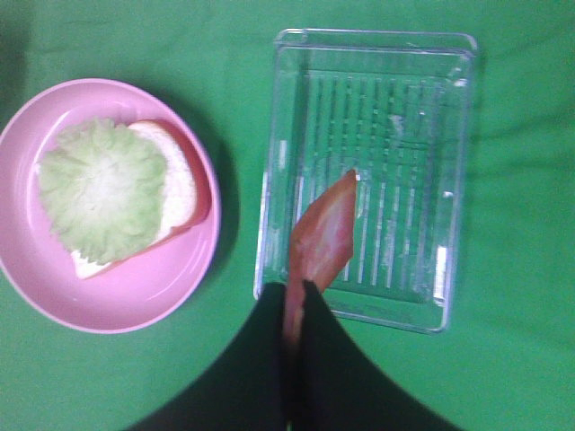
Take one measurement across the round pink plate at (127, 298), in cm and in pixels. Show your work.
Physical size ≈ 19.8 cm
Opposite edges: (110, 80), (110, 332)
Size in the image = 332 - 80 = 252 px
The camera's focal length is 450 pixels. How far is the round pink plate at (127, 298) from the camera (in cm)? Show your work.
Distance from the camera = focal length · physical size / size in the image = 450 · 19.8 / 252 = 35.4 cm
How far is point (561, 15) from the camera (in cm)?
31.7
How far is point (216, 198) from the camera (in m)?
0.338
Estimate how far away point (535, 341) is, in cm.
32.6
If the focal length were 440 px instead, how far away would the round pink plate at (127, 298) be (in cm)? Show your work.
Distance from the camera = focal length · physical size / size in the image = 440 · 19.8 / 252 = 34.6 cm
